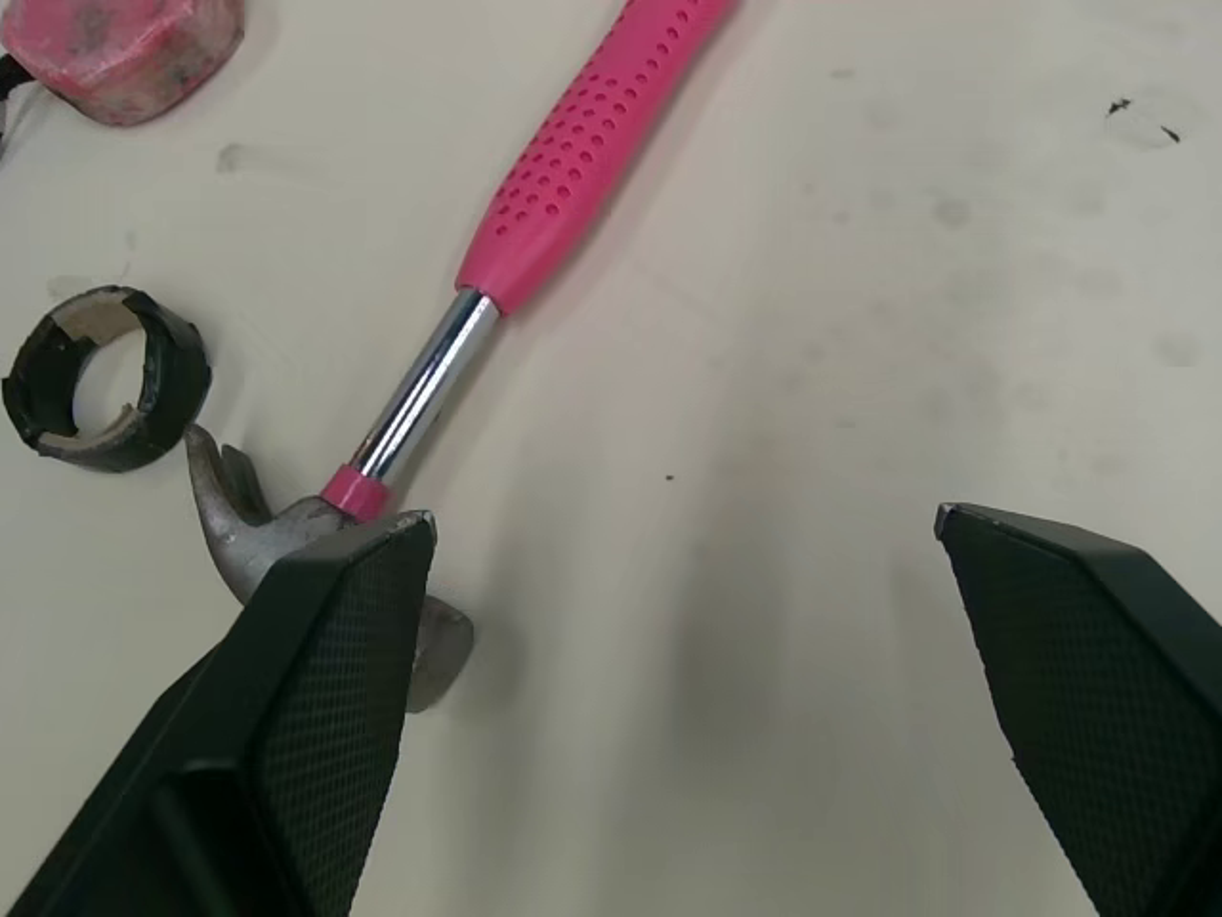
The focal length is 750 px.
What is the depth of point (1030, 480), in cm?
13.8
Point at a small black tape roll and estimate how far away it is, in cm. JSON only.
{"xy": [41, 386], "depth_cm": 17.0}
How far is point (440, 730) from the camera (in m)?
0.141
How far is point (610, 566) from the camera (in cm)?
14.6
